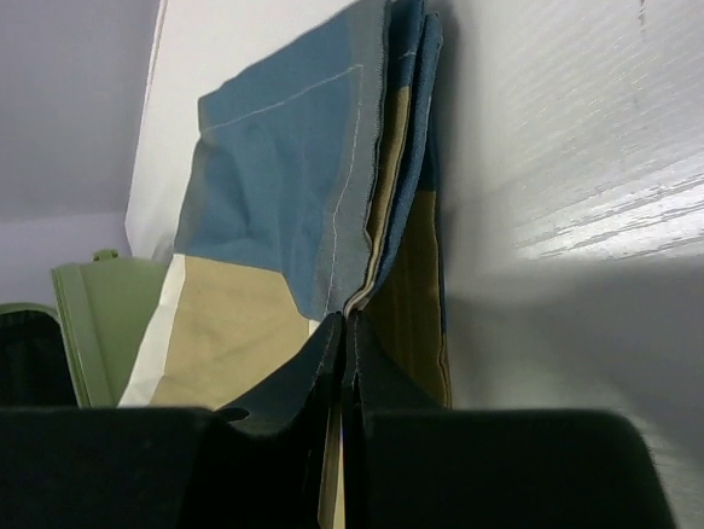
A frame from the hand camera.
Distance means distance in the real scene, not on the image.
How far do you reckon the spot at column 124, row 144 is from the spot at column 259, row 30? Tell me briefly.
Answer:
About 22.7 inches apart.
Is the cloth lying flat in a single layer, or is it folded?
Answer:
The cloth is folded, with several layers stacked together.
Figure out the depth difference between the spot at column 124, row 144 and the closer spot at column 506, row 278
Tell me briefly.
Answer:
23.9 inches farther.
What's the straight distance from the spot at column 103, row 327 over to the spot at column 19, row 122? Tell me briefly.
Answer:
15.0 inches
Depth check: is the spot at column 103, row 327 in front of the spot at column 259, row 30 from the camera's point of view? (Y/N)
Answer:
N
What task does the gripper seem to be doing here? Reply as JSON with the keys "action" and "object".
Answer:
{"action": "gripping", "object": "blue and tan fabric"}
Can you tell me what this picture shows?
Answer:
A dark two-fingered gripper is pinching the edge of a folded blue and tan cloth on a pale, shiny surface, with a green object off to the left.
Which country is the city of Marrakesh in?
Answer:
Morocco
